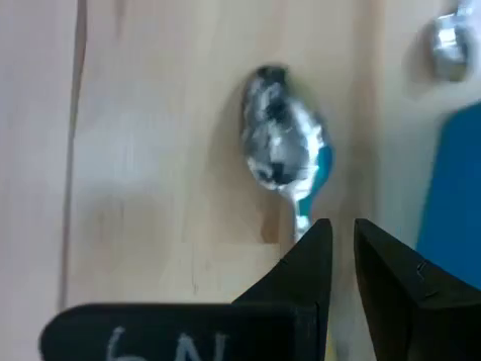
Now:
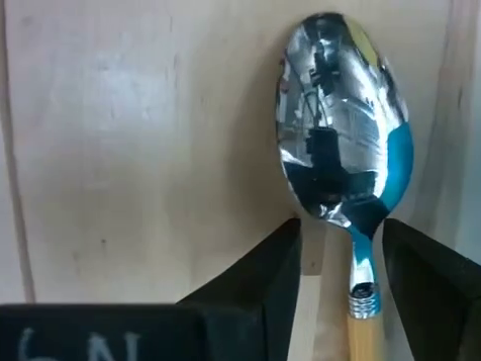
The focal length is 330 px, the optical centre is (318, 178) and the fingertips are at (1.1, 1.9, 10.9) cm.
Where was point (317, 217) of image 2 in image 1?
[272, 192]
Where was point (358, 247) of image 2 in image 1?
[302, 208]
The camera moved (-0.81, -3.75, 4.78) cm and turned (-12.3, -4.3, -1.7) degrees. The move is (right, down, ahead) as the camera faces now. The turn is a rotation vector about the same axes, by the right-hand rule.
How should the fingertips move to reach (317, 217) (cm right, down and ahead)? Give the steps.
In image 1: (272, 192)
Lens distortion: small
Without the rotation = (272, 192) rotated by (12.3, 4.3, 1.7) degrees = (297, 120)
Shift in y = 120 - 217 = -97 px
Pixels from centre = 120 - 178 = -58 px
Depth = (focal length * move down - pixels from centre * move ahead) / shift = (330 * (-3.75) - (-58) * 4.78) / (-97) = (-1237.5 - (-277.24)) / (-97) = -960.26 / (-97) = 9.9 cm
Right of the camera = (x - centre x) * depth / focal length = (317 - 318) * 9.9 / 330 = 0.0 cm
Down from the camera = (y - centre y) * depth / focal length = (217 - 178) * 9.9 / 330 = 1.2 cm
Offset = (right, down, depth) - fingertips = (0.0, 1.2, 9.9) - (1.1, 1.9, 10.9) = (-1.1, -0.7, -1.0) cm
Between the fingers? yes
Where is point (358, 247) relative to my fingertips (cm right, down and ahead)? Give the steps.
In image 1: (302, 208)
Lens distortion: small
Without the rotation = (302, 208) rotated by (12.3, 4.3, 1.7) degrees = (327, 137)
Shift in y = 137 - 247 = -110 px
Pixels from centre = 137 - 178 = -41 px
Depth = (focal length * move down - pixels from centre * move ahead) / shift = (330 * (-3.75) - (-41) * 4.78) / (-110) = (-1237.5 - (-195.98)) / (-110) = -1041.52 / (-110) = 9.5 cm
Right of the camera = (x - centre x) * depth / focal length = (358 - 318) * 9.5 / 330 = 1.2 cm
Down from the camera = (y - centre y) * depth / focal length = (247 - 178) * 9.5 / 330 = 2.0 cm
Offset = (right, down, depth) - fingertips = (1.2, 2.0, 9.5) - (1.1, 1.9, 10.9) = (0.1, 0.1, -1.4) cm
Between the fingers? yes
